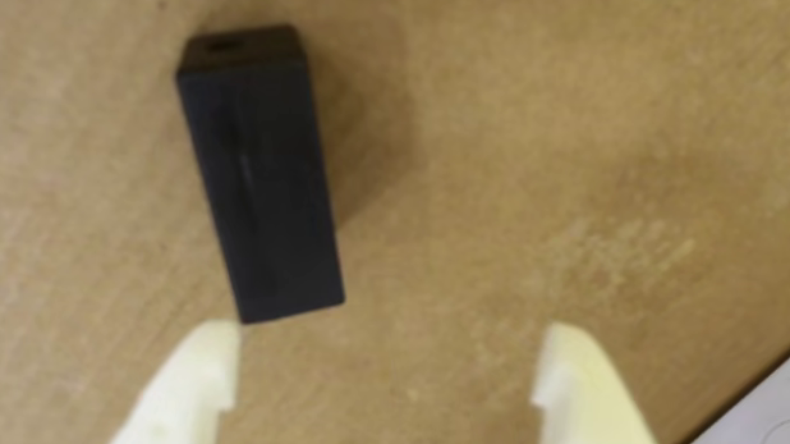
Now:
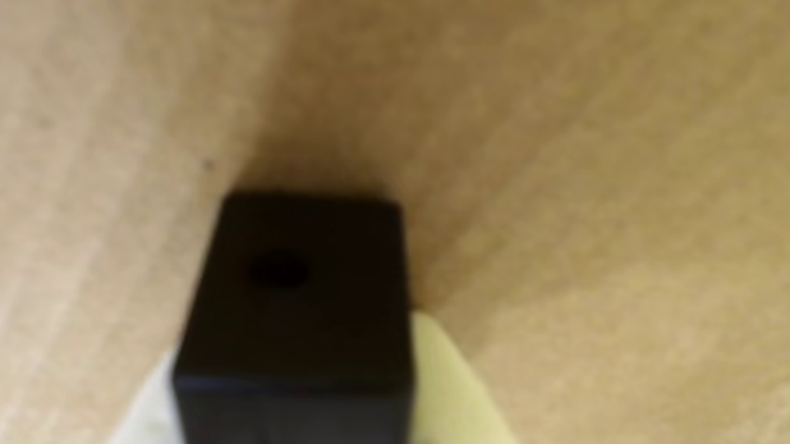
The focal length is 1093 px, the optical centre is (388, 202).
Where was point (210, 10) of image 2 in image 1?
out of view
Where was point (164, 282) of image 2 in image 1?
[121, 97]
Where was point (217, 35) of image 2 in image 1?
out of view
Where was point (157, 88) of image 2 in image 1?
out of view
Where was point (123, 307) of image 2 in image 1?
[90, 116]
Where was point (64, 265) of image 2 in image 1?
[57, 76]
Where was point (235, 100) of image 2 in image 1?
out of view
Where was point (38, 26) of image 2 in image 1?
out of view
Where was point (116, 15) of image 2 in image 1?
out of view
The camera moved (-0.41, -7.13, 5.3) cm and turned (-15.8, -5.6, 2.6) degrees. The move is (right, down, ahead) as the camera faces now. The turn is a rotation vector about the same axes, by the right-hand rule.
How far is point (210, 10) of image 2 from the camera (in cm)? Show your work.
In image 1: out of view, so can't triangulate
Depth by eye ≈ 9.4 cm
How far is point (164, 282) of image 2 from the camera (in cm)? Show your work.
In image 1: (121, 97)
Lens distortion: small
With the camera's turn undone = (121, 97) rotated by (15.8, 5.6, -2.6) degrees = (207, -208)
Parallax in y = -208 − 282 = -490 px
Pixels from centre = -208 − 202 = -410 px
Depth = (focal length × move down − pixels from centre × move ahead) / parallax = (1093 × (-7.13) − (-410) × 5.3) / (-490) = (-7793.09 − (-2173)) / (-490) = -5620.09 / (-490) = 11.5 cm
